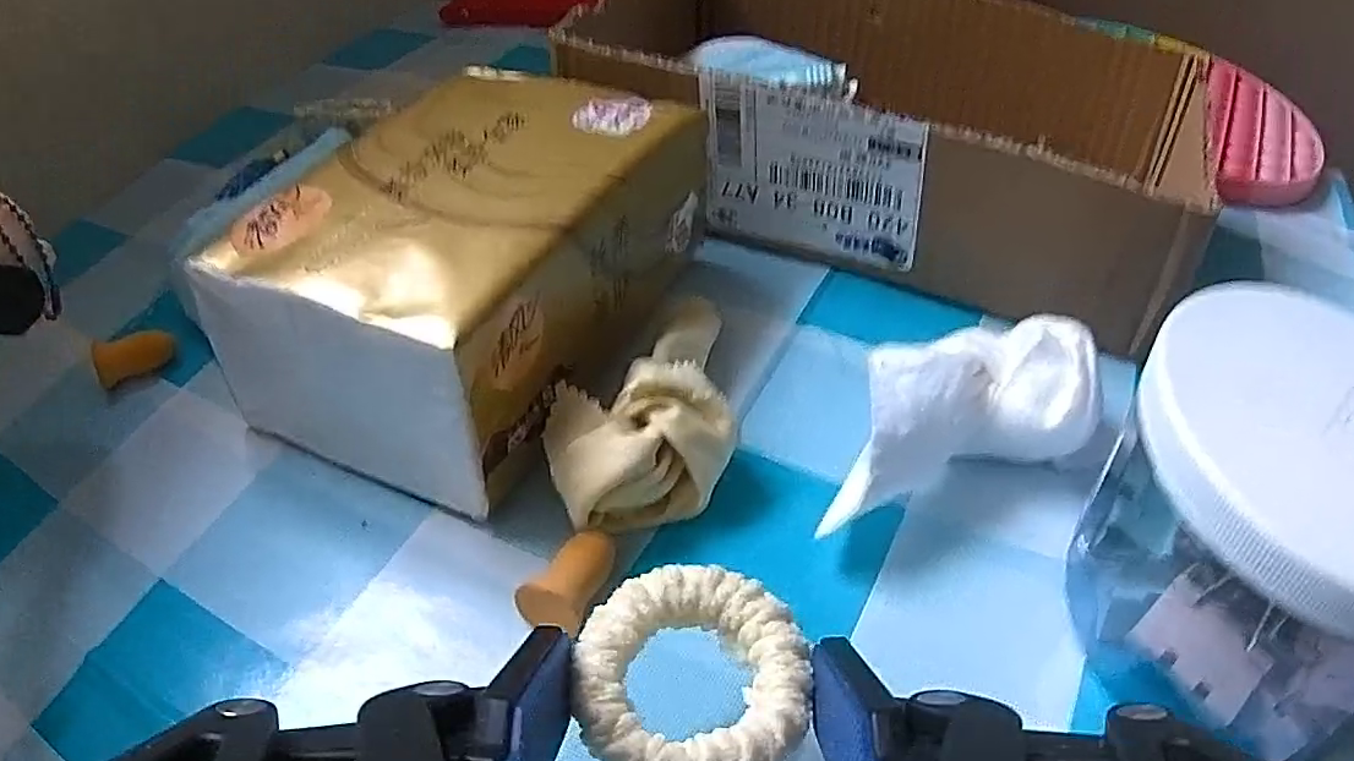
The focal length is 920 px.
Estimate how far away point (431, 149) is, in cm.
24.6
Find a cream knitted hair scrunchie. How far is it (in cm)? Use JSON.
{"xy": [721, 760], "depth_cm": 13.0}
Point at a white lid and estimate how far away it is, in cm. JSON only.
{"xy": [1306, 445], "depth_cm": 15.5}
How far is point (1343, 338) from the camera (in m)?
0.179
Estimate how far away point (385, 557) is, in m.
0.220
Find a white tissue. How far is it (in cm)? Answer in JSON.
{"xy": [993, 395], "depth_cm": 22.8}
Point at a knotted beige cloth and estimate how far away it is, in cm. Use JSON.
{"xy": [639, 461], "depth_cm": 21.1}
